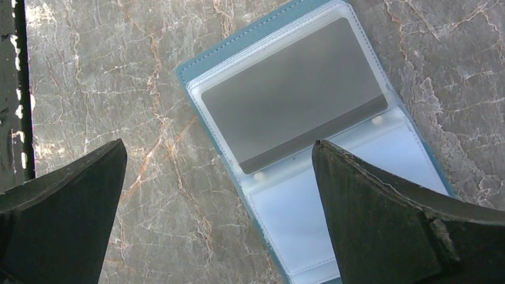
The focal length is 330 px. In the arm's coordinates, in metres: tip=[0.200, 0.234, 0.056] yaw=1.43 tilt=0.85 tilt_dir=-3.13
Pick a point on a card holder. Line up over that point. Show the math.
Card holder: pixel (287, 85)
Going straight down, the gripper lands at: (230, 136)
Error right in the image: about 0.031 m
Error up in the image: about 0.028 m
Image right, in the arm's axes = (cos(yaw), sin(yaw)) = (cos(1.43), sin(1.43)) = (0.140, 0.990)
Image up, in the arm's axes = (-sin(yaw), cos(yaw)) = (-0.990, 0.140)
Move = error right * image right + error up * image up = 0.031 * (0.140, 0.990) + 0.028 * (-0.990, 0.140) = (-0.023, 0.035) m
New position = tip + move = (0.200, 0.234) + (-0.023, 0.035) = (0.177, 0.269) m
Distance to move = sqrt((-0.023)^2 + 0.035^2) = 0.042 m
Lined up to begin with (within 0.02 m)? 0.042 >= 0.02, so no
